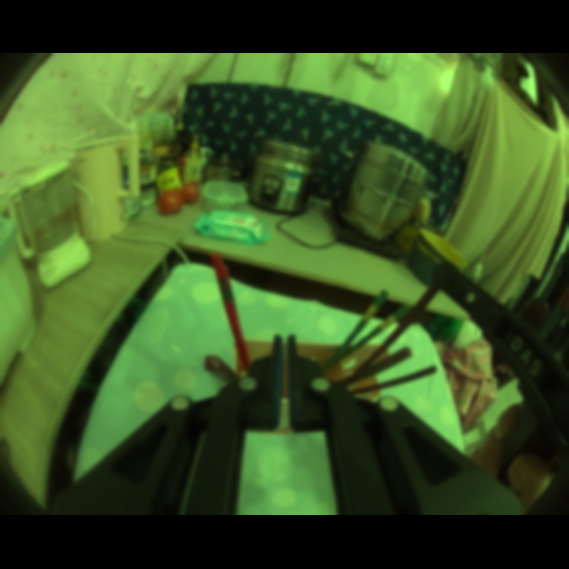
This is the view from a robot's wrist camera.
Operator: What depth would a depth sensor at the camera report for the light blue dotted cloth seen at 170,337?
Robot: 32.5 cm
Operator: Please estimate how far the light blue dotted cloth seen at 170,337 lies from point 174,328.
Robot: 2.0 cm
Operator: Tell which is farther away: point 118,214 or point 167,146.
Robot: point 167,146
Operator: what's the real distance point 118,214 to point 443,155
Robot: 132.4 cm
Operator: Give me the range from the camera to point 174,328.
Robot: 34.1 cm
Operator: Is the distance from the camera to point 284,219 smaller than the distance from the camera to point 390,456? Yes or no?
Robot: no
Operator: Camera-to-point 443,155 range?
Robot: 72.7 cm
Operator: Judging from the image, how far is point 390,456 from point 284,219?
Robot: 77.6 cm
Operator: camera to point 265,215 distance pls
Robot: 74.7 cm
